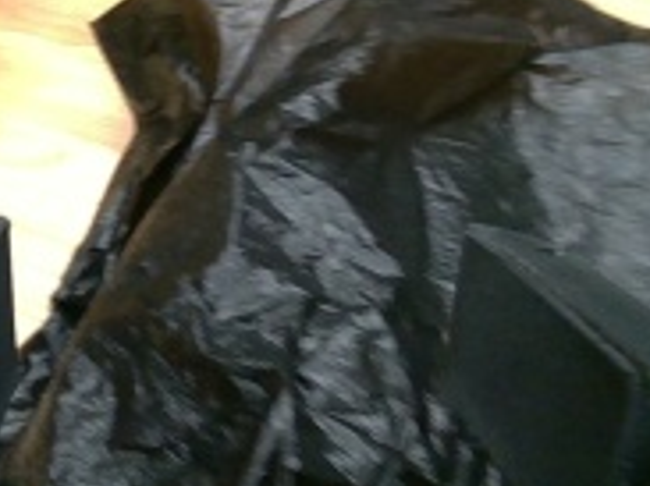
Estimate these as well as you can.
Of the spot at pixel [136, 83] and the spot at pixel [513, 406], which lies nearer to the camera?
The spot at pixel [513, 406]
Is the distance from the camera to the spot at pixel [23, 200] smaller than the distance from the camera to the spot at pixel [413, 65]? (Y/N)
N
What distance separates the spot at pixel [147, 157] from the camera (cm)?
23.7 cm
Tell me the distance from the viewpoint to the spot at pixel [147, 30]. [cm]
23.7 cm
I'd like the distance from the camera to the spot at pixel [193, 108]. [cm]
22.9 cm
